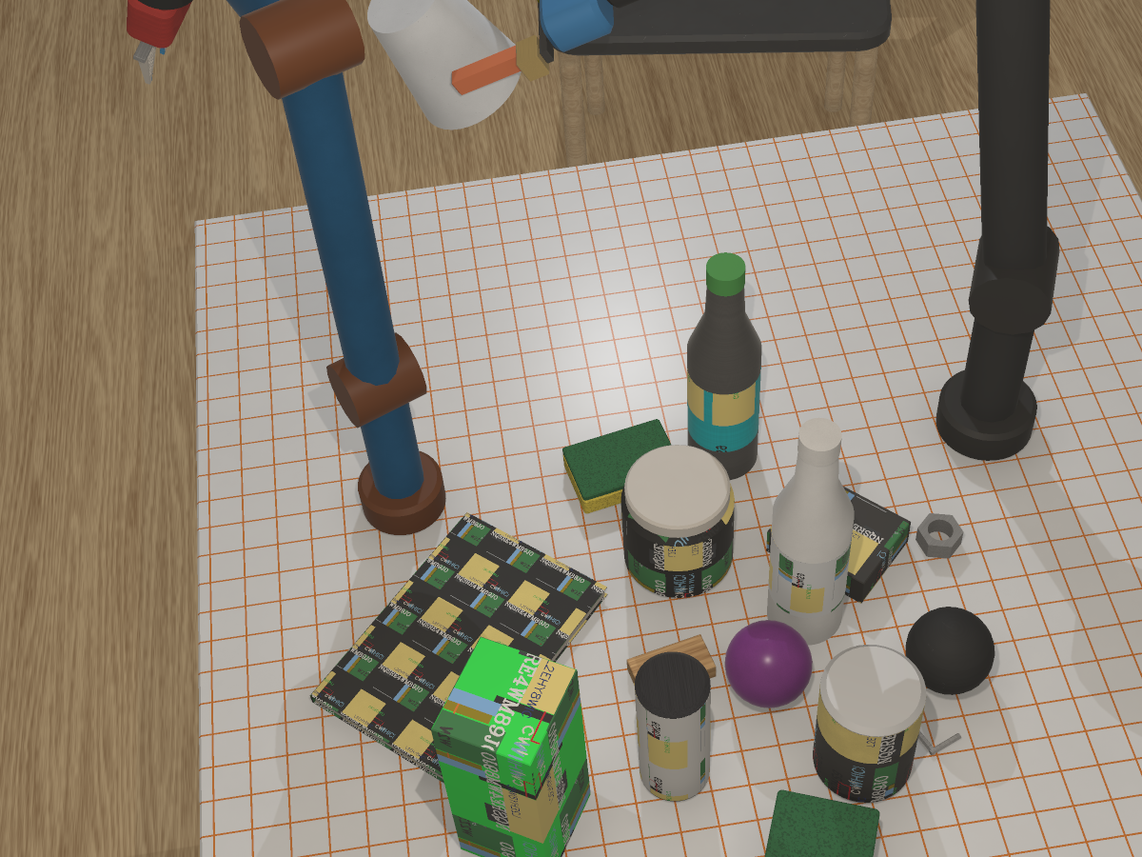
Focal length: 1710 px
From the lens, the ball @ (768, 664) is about 1.3 m away.
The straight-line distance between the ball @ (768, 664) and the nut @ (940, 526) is 0.2 m.
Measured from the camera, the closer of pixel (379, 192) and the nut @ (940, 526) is the nut @ (940, 526).
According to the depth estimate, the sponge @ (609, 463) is 1.4 m from the camera.
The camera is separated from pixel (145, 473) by 2.4 m.
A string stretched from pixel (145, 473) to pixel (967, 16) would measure 1.5 m.
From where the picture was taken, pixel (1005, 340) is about 1.4 m away.
